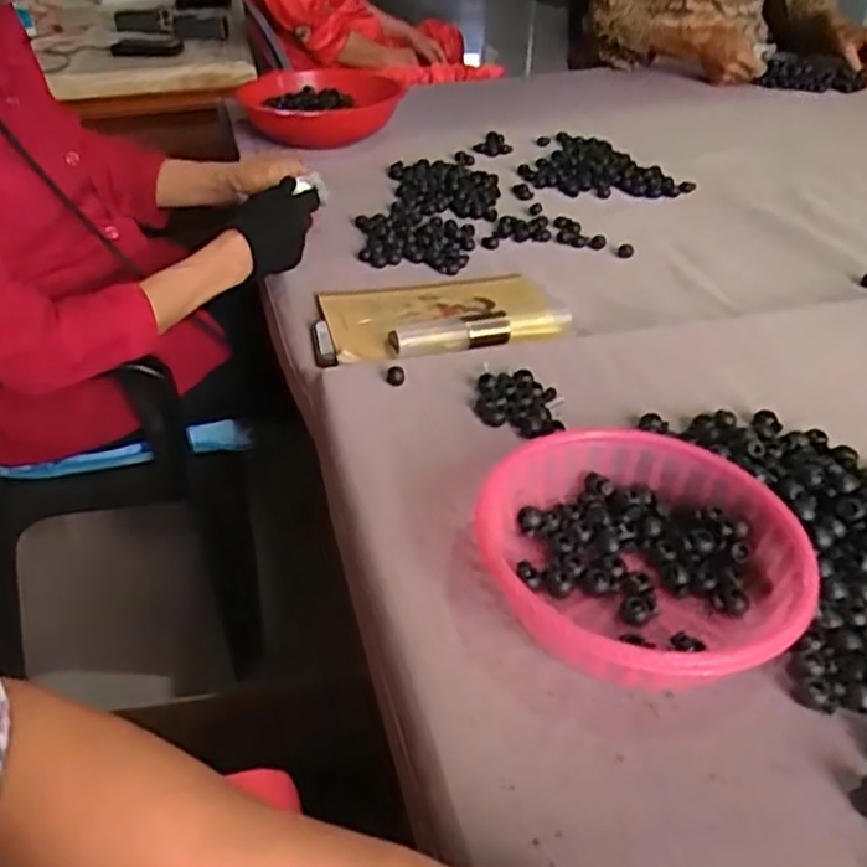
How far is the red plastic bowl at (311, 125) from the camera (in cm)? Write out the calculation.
Opposite edges: (235, 98), (404, 94)
Actual span ≈ 24.6 cm
Apparent span = √((404 − 235)² + (98 − 94)²) = 169 px
Focal length ≈ 810 px
Depth = focal length × actual span / apparent span = 810 × 24.6 / 169 = 117.9 cm
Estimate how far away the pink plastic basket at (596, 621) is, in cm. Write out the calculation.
Opposite edges: (481, 557), (817, 557)
Actual span ≈ 18.7 cm
Apparent span = 817 − 481 = 336 px
Depth = focal length × actual span / apparent span = 810 × 18.7 / 336 = 45.1 cm
